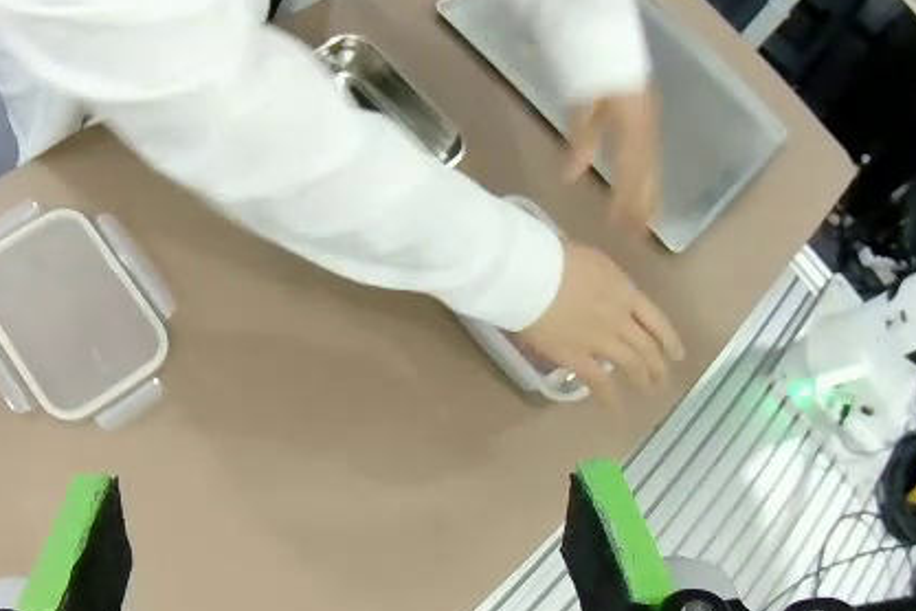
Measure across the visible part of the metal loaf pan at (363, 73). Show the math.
Real size ~ 18.4 cm
Edge pixels: (329, 39), (456, 162)
Size in pixels = sqrt((456 - 329)**2 + (162 - 39)**2) = 177 px
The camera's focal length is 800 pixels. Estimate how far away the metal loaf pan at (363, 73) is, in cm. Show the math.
Depth = focal length * real size / size in pixels = 800 * 18.4 / 177 = 83.2 cm
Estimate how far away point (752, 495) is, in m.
0.89
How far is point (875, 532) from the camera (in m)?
0.90
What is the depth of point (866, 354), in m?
0.87
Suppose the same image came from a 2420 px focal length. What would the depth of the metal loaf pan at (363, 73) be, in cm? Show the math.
Depth = focal length * real size / size in pixels = 2420 * 18.4 / 177 = 251.6 cm
